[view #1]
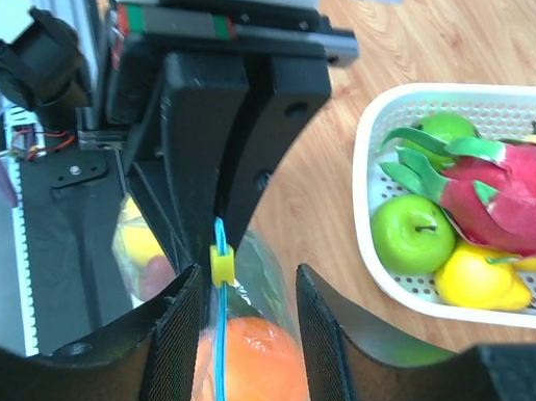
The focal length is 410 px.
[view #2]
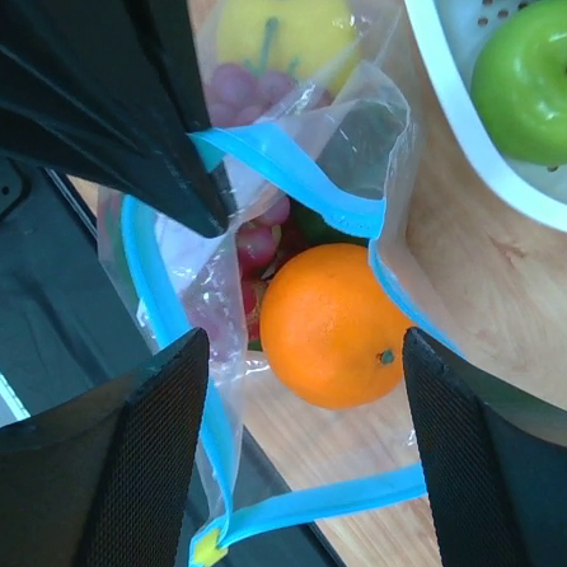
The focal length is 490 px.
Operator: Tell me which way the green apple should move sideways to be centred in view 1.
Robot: left
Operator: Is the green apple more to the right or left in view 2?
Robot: right
